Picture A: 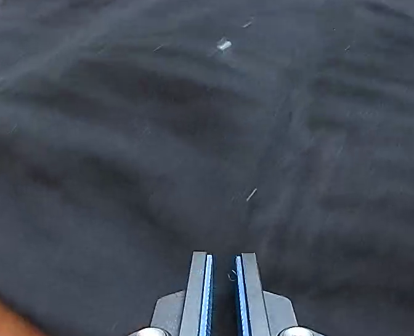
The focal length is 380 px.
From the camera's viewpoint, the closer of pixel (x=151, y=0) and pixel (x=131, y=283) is pixel (x=131, y=283).
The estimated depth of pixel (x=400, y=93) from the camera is 12.0 cm.
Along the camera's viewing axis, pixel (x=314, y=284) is 10.6 cm out.
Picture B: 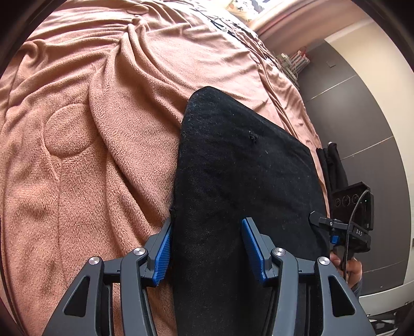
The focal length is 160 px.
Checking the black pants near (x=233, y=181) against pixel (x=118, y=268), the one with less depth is pixel (x=118, y=268).
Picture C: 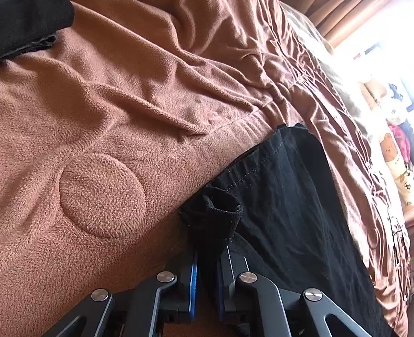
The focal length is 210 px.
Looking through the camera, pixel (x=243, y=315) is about 6.0 cm away.
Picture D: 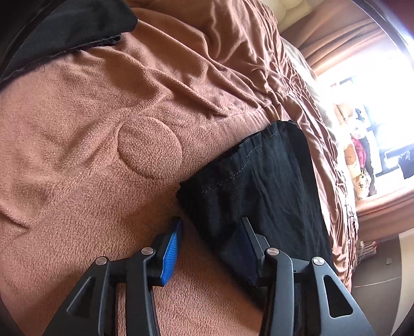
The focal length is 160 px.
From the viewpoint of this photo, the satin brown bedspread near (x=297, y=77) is 51.2 cm away.
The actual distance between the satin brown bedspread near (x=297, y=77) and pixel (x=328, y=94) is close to 78.0 cm.
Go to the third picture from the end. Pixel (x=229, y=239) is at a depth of 11.1 cm.
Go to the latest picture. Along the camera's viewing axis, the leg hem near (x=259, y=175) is 16.1 cm out.
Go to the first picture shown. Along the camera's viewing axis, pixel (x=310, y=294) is 10.5 cm out.
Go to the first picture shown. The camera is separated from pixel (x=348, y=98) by 12.6 cm.
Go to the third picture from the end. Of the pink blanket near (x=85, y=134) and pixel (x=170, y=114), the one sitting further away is pixel (x=170, y=114).
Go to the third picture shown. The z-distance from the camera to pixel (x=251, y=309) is 6.0 cm.
